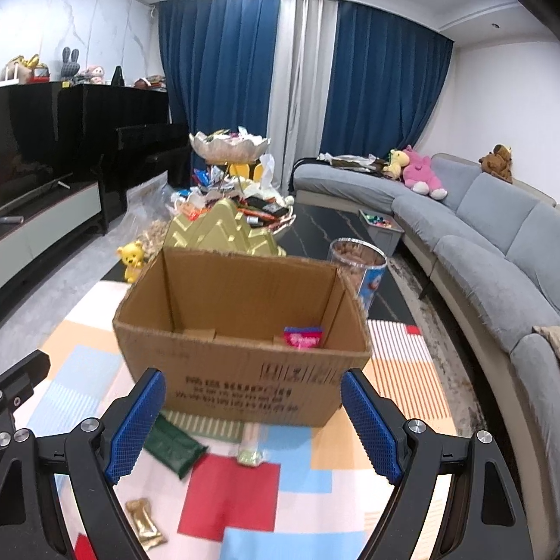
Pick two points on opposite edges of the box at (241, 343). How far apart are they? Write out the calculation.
Actual span ≈ 19.9 cm
Opposite edges: (235, 419), (248, 255)
Apparent span = sqrt((248 - 235)^2 + (419 - 255)^2) = 165 px
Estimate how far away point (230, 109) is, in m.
2.076
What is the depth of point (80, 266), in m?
1.305
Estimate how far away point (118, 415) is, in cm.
7.8
